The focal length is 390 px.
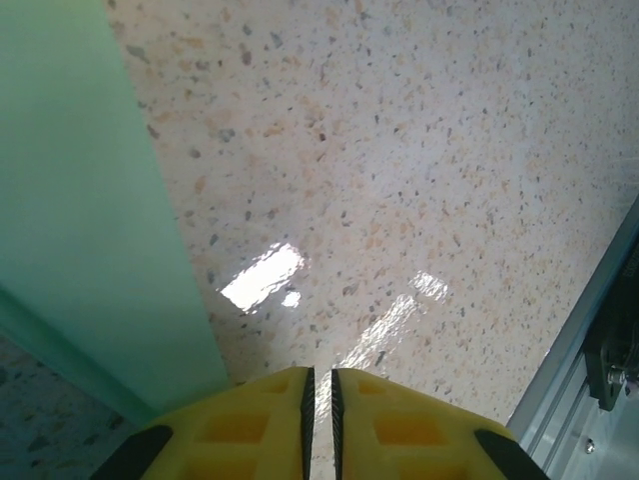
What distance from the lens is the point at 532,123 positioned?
0.588 ft

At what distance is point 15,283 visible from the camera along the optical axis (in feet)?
0.206

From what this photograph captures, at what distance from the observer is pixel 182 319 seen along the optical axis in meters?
0.082

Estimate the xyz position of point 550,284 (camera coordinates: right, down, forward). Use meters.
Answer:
(0.127, 0.025, 0.211)

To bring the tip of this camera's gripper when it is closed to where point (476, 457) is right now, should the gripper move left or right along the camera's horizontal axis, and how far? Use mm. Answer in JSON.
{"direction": "right", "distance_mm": 21}

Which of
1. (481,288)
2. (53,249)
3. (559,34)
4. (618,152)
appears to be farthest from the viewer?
(618,152)

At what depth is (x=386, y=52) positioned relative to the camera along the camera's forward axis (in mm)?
115

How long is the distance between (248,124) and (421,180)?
2.61 inches

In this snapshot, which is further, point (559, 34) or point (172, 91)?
point (559, 34)

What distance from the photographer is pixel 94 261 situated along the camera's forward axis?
0.227 feet

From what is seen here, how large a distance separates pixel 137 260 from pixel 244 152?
0.110 ft

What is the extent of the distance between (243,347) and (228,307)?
0.011 m

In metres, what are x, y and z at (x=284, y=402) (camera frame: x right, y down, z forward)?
(-0.006, 0.029, 0.069)

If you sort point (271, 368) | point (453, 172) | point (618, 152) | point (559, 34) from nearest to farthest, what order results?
1. point (271, 368)
2. point (453, 172)
3. point (559, 34)
4. point (618, 152)

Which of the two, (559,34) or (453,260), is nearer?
(453,260)

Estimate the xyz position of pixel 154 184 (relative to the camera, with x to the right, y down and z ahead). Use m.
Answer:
(-0.033, -0.011, 0.077)

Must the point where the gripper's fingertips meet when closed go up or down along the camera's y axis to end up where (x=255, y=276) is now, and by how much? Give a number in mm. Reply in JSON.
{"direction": "up", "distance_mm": 25}

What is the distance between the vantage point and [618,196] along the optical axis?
274 mm

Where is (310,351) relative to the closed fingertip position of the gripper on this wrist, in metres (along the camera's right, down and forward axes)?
(-0.004, -0.003, 0.015)

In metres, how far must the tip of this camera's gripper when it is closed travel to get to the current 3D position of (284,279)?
0.027

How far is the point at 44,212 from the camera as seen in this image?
2.50 inches

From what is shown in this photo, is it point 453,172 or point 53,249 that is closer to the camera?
point 53,249

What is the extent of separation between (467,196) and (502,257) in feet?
0.135

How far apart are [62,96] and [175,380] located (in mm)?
58

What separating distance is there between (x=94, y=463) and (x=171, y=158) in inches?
2.46

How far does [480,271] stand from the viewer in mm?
162

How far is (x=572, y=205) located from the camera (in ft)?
0.721
